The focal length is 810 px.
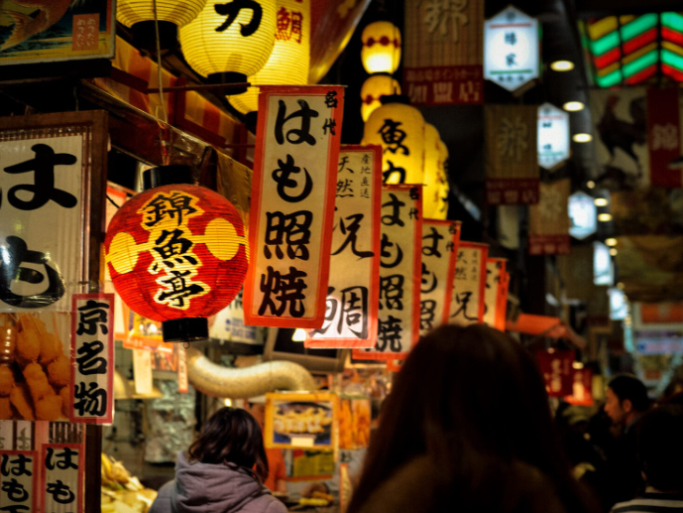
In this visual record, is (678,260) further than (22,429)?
Yes

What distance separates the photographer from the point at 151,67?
21.8ft

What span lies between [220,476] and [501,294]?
7825 millimetres

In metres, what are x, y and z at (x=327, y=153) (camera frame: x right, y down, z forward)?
(-0.10, -0.73, 5.78)

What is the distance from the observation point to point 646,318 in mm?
43670

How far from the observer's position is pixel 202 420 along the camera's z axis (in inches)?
456

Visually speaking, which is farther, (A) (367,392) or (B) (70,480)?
(A) (367,392)

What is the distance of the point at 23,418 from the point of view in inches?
172

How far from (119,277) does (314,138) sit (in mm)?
1936

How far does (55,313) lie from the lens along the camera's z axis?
439 cm

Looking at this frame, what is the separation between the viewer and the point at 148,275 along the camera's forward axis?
441 cm

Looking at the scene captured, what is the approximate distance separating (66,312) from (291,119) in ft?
7.39

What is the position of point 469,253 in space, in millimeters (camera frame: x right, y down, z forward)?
(1763, -41, 11293)

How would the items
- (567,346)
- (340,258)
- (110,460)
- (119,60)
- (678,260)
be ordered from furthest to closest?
(678,260) > (567,346) > (110,460) > (340,258) > (119,60)

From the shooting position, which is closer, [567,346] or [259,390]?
[259,390]

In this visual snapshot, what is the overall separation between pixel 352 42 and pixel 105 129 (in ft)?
34.0

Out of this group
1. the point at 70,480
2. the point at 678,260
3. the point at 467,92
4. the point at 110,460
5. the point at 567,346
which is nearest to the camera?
the point at 70,480

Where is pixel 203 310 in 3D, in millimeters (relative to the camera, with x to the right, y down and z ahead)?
(-779, 303, 4556)

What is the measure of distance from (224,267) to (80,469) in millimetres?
1333

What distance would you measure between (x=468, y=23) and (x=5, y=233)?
7996mm

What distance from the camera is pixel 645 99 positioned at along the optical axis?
1765 centimetres

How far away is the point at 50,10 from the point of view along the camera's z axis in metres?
4.53

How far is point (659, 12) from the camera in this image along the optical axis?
595 inches
